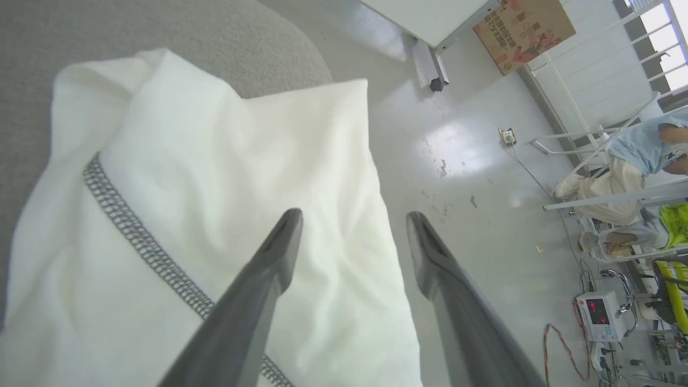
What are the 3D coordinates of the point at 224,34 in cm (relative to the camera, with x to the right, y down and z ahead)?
(-9.0, -11.9, 19.7)

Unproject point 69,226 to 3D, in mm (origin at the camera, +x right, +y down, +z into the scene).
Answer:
(-113, 14, 104)

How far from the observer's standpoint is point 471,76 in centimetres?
156.1

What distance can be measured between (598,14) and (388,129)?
241.2cm

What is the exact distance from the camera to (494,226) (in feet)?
3.660

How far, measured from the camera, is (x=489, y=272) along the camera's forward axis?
0.984 m

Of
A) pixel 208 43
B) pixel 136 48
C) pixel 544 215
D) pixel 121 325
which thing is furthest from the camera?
pixel 544 215

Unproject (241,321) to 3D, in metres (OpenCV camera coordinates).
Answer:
(-0.025, 0.031, 0.063)

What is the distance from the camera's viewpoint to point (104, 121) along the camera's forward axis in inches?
4.77

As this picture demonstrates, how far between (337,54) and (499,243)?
0.971m

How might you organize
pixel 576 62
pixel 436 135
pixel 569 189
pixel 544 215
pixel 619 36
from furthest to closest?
pixel 576 62
pixel 619 36
pixel 569 189
pixel 544 215
pixel 436 135

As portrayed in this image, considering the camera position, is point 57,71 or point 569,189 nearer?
point 57,71

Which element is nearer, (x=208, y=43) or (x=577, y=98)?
(x=208, y=43)

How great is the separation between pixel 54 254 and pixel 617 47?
3.198 metres

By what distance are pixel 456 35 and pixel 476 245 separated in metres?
0.884

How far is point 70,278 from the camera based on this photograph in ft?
0.322

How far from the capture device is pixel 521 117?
1.863 m

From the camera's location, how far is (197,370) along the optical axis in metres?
0.050

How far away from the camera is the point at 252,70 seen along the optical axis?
8.09 inches

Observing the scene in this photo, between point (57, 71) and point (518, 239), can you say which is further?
point (518, 239)

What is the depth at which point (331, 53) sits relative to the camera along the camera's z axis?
2.826ft

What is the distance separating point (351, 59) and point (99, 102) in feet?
2.989

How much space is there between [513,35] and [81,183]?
94.71 inches
